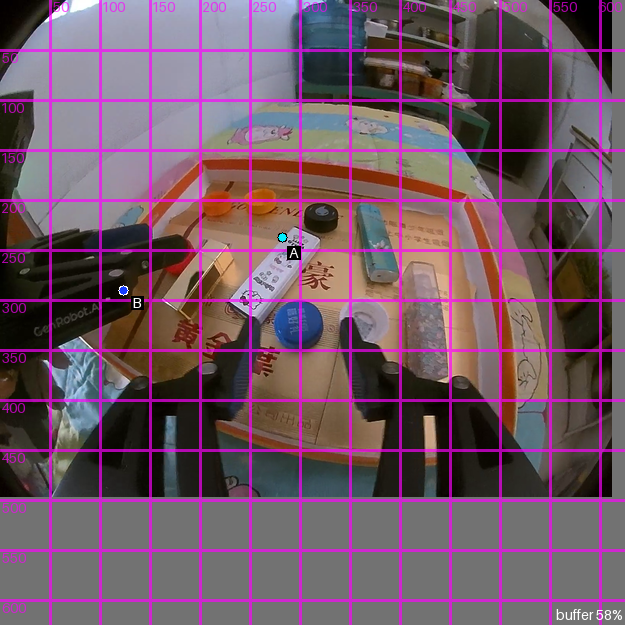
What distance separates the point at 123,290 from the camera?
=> 2.9 inches.
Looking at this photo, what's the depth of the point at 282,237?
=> 7.5 inches.
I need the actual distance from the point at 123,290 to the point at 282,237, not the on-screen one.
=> 5.2 inches.
